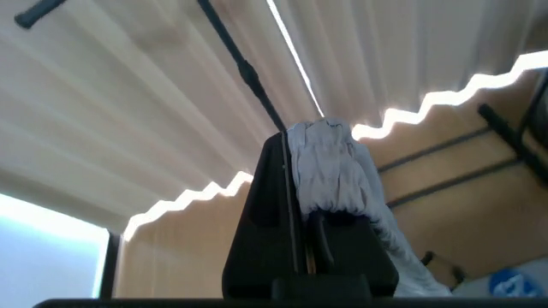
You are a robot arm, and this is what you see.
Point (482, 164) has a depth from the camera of 111 centimeters.
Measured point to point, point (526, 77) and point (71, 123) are 184 centimeters apart.
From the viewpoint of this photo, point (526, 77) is 120 centimeters away.
